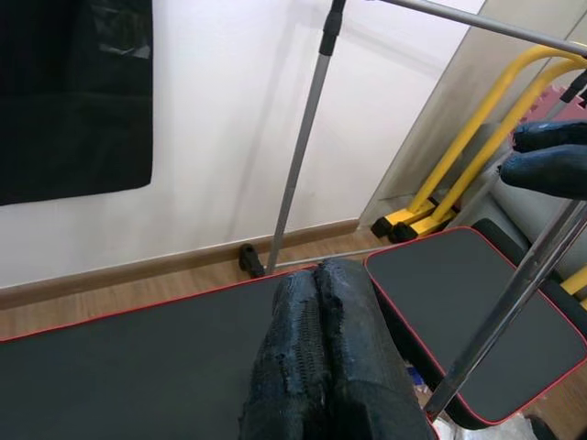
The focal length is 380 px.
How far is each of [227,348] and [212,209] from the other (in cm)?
52.8

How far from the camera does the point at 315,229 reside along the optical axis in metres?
1.188

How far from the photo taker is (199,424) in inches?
13.61

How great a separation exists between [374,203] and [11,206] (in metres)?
0.981

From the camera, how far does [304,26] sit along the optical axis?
65.8cm

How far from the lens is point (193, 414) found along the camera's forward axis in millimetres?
350

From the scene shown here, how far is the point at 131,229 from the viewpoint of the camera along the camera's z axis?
817 mm

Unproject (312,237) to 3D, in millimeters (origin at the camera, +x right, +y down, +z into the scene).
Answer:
(46, 62, 1212)

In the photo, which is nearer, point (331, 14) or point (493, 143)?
point (331, 14)

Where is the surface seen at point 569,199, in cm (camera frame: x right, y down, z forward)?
(15.9, -1.1, 21.8)

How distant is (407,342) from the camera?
1.801 ft

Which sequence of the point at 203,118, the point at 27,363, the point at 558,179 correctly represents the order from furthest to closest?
the point at 203,118
the point at 27,363
the point at 558,179

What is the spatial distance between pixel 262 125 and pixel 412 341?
1.647 feet

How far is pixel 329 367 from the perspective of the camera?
66 millimetres

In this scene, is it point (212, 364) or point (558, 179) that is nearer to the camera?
point (558, 179)

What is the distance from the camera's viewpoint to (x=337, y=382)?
0.063m

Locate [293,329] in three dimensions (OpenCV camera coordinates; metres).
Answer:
(-0.001, 0.021, 0.072)

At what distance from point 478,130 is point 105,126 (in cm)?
118.2

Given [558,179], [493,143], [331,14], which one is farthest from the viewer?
[493,143]

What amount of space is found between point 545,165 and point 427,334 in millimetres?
390

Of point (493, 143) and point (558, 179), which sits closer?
point (558, 179)

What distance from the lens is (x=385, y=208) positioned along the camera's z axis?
57.28 inches

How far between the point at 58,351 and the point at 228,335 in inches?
6.55
